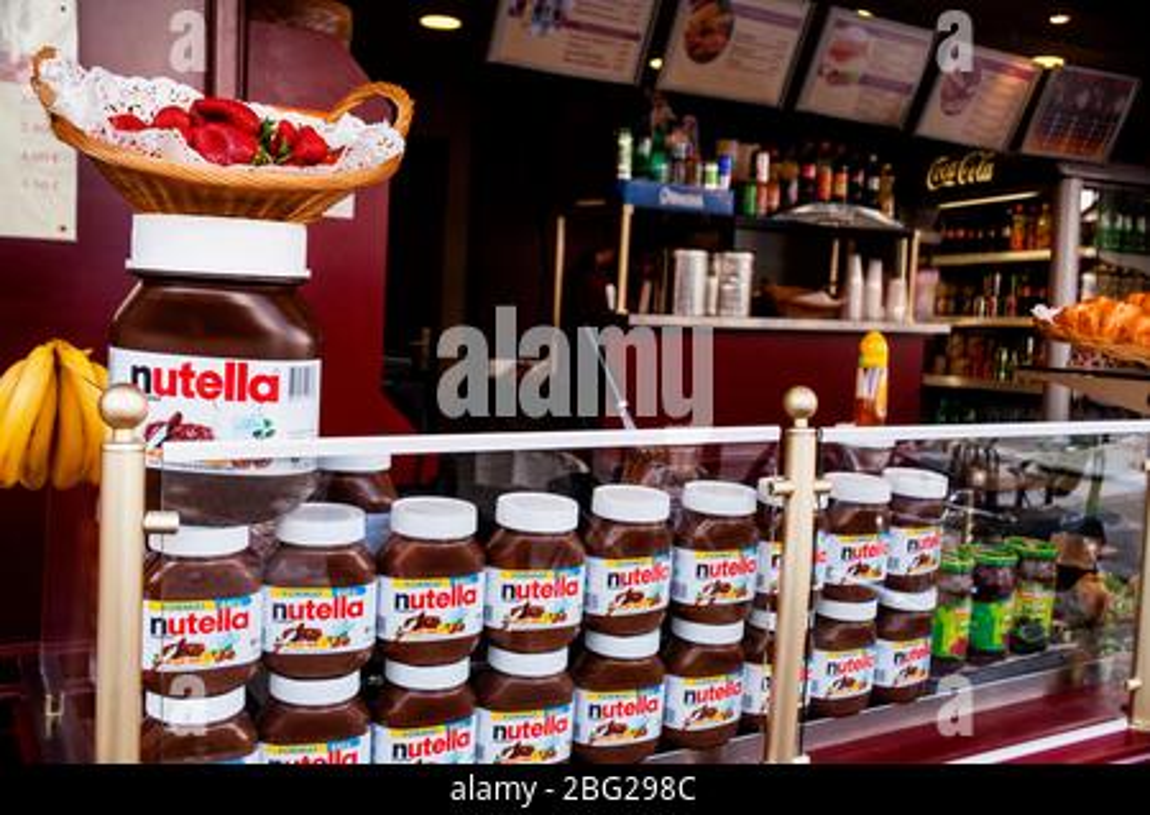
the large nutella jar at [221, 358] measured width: 0.18 m
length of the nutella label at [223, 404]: 0.18 m
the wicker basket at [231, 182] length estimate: 0.31 m
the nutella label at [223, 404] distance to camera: 1.51 m
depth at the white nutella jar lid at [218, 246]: 1.53 m
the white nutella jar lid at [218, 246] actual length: 0.15 m
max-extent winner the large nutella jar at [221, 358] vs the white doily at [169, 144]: the white doily
